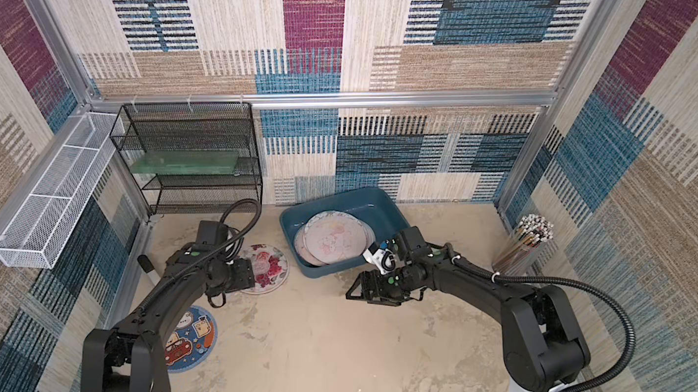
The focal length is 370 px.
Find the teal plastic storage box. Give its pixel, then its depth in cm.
(388, 221), 117.2 cm
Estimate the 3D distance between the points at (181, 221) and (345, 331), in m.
0.64
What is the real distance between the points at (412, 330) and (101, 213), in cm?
88.9
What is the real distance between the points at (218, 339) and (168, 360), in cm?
12.5
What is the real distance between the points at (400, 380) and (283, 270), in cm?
42.7
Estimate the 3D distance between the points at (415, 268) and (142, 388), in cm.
50.3
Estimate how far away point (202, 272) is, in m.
0.63
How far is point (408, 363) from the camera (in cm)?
90.0
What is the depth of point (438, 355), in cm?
92.3
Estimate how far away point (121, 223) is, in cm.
114.6
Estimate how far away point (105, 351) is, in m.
0.46
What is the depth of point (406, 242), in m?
0.79
